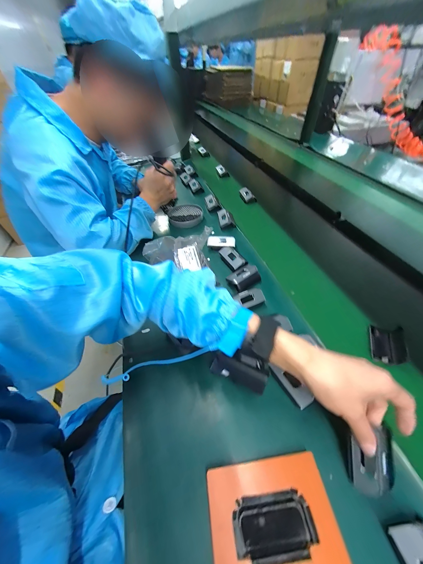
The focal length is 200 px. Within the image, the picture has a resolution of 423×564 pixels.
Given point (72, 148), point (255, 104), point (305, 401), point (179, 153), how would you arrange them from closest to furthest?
point (305, 401) → point (72, 148) → point (179, 153) → point (255, 104)

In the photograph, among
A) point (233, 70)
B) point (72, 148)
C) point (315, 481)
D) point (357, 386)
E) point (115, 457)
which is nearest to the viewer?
point (357, 386)

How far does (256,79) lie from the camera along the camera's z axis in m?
1.823

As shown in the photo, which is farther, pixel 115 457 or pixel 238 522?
pixel 115 457

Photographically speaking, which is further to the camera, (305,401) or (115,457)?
(115,457)

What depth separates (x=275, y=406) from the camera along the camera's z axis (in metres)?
0.321

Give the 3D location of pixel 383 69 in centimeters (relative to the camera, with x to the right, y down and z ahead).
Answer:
(98.8, -122.5, 116.6)

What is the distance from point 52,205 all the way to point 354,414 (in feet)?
2.129

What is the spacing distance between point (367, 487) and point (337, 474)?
3.3 centimetres

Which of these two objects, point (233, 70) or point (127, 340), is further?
point (233, 70)

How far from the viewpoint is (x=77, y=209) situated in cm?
47.3

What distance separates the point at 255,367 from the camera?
0.262 m

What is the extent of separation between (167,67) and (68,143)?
1.115ft

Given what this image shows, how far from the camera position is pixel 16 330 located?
182mm

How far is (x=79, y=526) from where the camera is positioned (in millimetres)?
301

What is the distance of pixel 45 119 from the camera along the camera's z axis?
18.63 inches

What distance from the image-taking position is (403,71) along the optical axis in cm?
111.8

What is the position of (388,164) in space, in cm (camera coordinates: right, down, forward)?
(123.8, -82.3, 141.7)

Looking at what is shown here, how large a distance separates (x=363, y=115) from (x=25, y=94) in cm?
187.3

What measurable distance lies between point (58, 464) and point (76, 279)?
25.8cm

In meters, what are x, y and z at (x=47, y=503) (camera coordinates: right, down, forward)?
(-0.187, 0.252, 0.231)

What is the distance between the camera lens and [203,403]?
0.326m

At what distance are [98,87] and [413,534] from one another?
0.901 m
